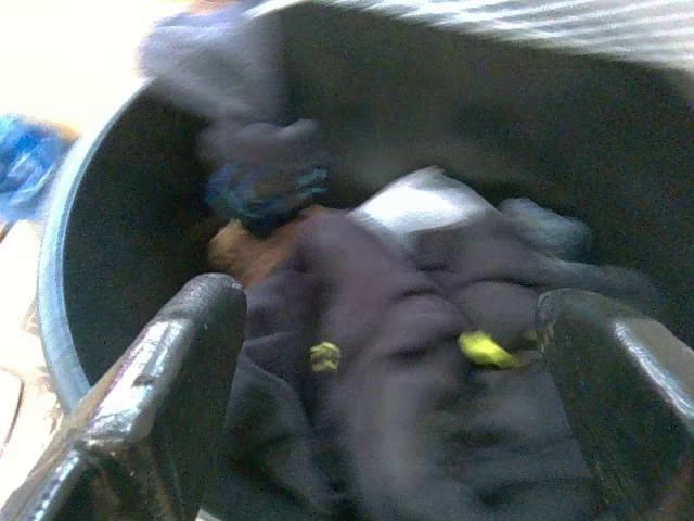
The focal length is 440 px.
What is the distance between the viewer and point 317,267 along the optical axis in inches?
9.82

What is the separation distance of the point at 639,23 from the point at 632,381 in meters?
0.203

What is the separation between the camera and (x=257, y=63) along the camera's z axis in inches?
10.16

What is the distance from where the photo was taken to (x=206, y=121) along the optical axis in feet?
0.827

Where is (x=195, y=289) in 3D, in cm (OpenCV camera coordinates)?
(-3.1, 0.6, 8.7)

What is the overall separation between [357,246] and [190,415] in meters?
0.186

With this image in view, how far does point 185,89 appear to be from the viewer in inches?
9.33

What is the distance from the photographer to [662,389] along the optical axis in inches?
2.45

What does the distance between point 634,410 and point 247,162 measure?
23.8 centimetres

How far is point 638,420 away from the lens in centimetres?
6.7

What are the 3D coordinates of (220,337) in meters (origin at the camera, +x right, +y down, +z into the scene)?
(-0.024, 0.014, 0.081)

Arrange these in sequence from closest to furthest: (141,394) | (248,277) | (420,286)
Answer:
(141,394) < (420,286) < (248,277)

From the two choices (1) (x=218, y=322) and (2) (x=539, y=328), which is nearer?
(1) (x=218, y=322)

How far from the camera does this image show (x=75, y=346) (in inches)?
6.18

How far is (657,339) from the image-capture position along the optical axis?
2.77 inches

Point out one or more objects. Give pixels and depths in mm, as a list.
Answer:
- bucket (412, 326): 197 mm

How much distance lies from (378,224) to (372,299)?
0.255ft

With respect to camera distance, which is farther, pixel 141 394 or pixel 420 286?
pixel 420 286
